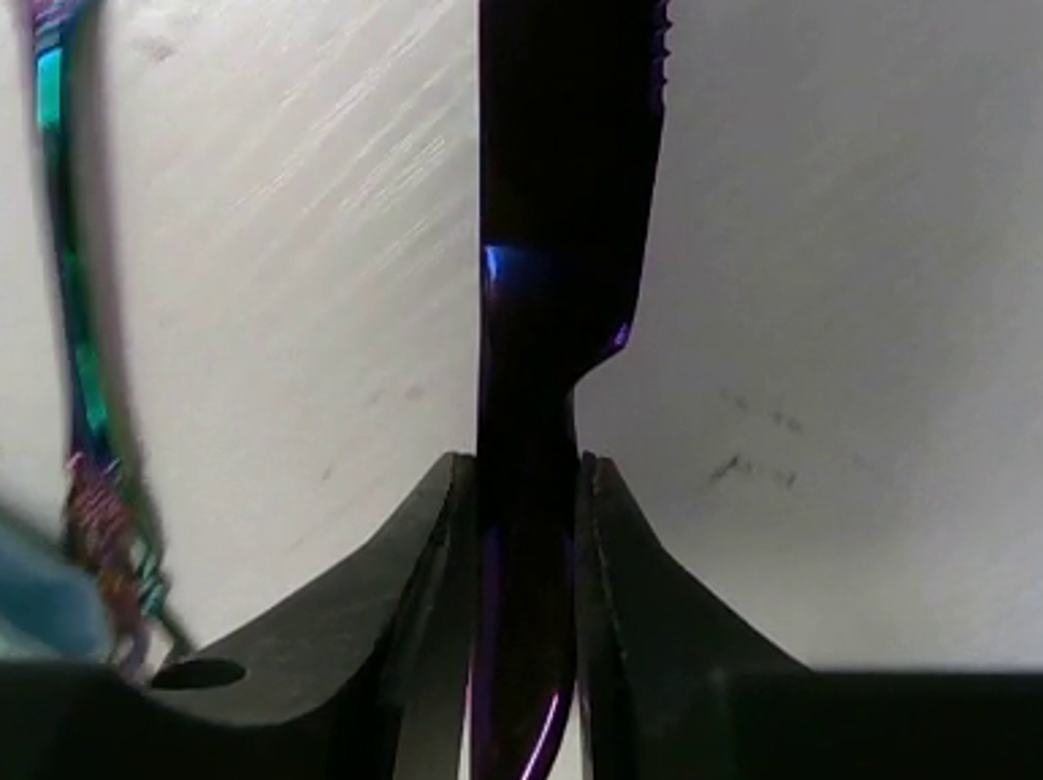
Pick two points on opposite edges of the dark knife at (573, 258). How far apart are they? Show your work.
Real size ≈ 1.9 cm
Edges: (482, 256), (639, 261)
Size in pixels = sqrt((639 - 482)^2 + (261 - 256)^2) = 157 px
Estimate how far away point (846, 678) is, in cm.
3.4
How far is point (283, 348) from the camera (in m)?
0.157
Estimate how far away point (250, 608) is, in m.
0.186
